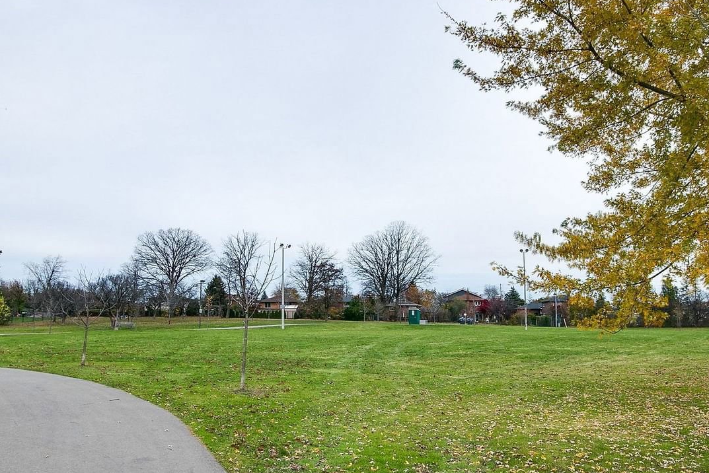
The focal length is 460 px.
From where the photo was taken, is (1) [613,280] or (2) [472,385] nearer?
(1) [613,280]

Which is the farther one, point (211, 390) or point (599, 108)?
point (211, 390)

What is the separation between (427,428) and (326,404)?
324 cm

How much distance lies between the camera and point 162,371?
17242 mm

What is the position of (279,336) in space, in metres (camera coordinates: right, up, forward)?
(-5.64, -7.58, 34.33)

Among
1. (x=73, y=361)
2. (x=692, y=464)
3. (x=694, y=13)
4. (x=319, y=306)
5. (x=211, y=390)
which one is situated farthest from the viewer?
(x=319, y=306)

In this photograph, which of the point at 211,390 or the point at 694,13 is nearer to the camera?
the point at 694,13

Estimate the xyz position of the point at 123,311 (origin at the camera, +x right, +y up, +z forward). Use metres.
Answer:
(-27.84, -9.10, 55.11)

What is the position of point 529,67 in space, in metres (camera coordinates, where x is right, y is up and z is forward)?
(2.73, 2.62, 7.13)

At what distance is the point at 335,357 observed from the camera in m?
23.1

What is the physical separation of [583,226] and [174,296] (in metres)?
61.1

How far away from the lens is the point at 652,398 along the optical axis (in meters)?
12.5

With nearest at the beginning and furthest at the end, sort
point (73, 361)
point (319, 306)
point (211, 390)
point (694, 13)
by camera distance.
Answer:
point (694, 13) → point (211, 390) → point (73, 361) → point (319, 306)

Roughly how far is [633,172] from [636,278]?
94.8 inches

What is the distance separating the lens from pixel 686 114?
6.50 meters

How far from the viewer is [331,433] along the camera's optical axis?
29.2ft

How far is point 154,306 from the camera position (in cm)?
6335

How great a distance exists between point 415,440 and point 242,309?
8831 millimetres

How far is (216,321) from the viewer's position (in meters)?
57.2

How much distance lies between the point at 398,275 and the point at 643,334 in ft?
133

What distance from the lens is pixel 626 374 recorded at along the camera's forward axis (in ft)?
57.9

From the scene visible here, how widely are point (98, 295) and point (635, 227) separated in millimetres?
28435

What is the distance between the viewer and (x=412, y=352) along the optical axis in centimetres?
2584
